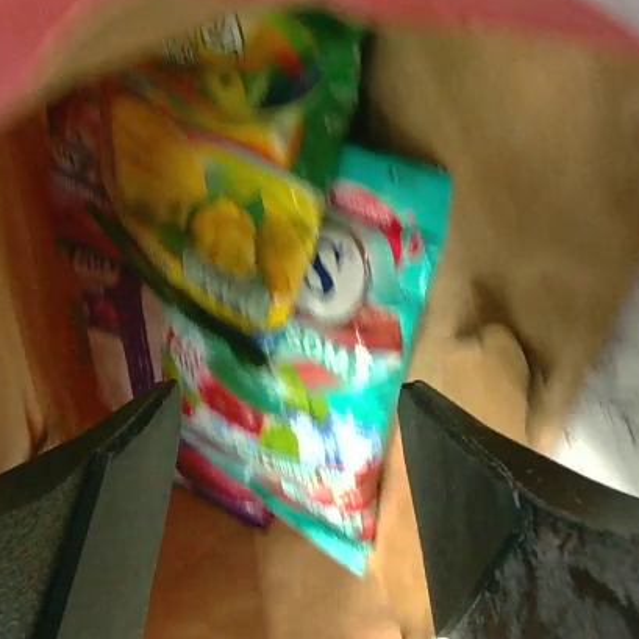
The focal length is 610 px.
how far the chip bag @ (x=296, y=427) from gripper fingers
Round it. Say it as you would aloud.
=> ten centimetres
